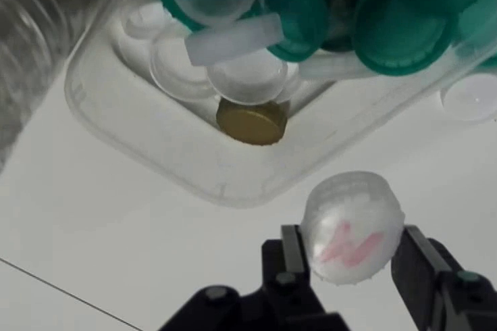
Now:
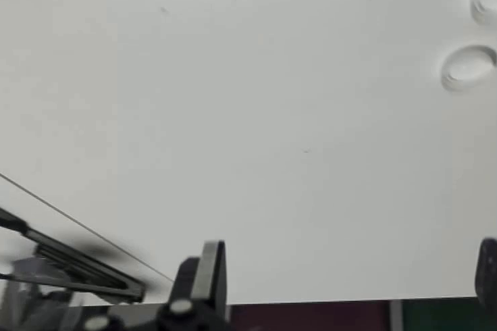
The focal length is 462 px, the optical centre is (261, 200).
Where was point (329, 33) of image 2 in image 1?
[459, 238]
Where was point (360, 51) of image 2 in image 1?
[489, 247]
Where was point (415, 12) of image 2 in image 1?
out of view
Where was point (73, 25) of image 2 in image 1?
[247, 252]
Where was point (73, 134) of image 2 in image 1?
hidden
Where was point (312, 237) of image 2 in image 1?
out of view
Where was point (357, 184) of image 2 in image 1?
out of view
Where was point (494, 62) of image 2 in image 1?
out of view
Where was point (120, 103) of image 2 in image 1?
hidden
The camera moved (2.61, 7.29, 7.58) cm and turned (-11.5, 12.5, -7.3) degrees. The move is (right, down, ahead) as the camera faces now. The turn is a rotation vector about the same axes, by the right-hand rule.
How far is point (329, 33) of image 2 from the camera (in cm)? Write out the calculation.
Match in image 1: (459, 238)
Lens distortion: small
With the camera's turn undone = (459, 238) rotated by (11.5, -12.5, 7.3) degrees = (348, 163)
Shift in y = 163 - 33 = 130 px
Pixels from centre = 163 - 200 = -37 px
Depth = (focal length * move down - pixels from centre * move ahead) / shift = (462 * 7.29 - (-37) * 7.58) / 130 = (3367.98 - (-280.46)) / 130 = 3648.44 / 130 = 28.1 cm
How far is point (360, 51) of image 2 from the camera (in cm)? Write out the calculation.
Match in image 1: (489, 247)
Lens distortion: small
With the camera's turn undone = (489, 247) rotated by (11.5, -12.5, 7.3) degrees = (372, 174)
Shift in y = 174 - 51 = 123 px
Pixels from centre = 174 - 200 = -26 px
Depth = (focal length * move down - pixels from centre * move ahead) / shift = (462 * 7.29 - (-26) * 7.58) / 123 = (3367.98 - (-197.08)) / 123 = 3565.06 / 123 = 29.0 cm
